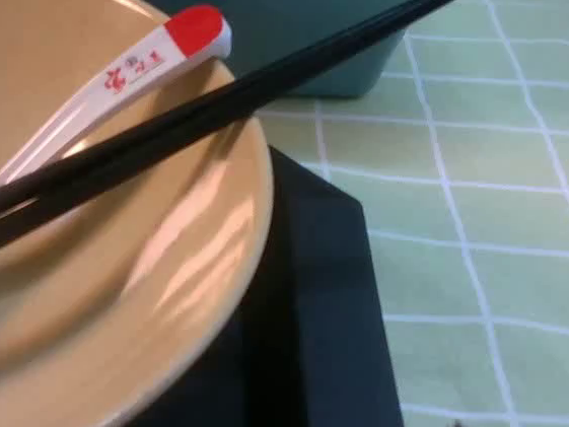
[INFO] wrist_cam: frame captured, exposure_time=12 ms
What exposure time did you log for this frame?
12 ms
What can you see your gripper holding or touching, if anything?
I can't see my gripper holding or touching anything in this view.
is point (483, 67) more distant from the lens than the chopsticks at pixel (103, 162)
Yes
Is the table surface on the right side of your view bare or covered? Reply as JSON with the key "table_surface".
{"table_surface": "covered"}
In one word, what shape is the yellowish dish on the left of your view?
Round
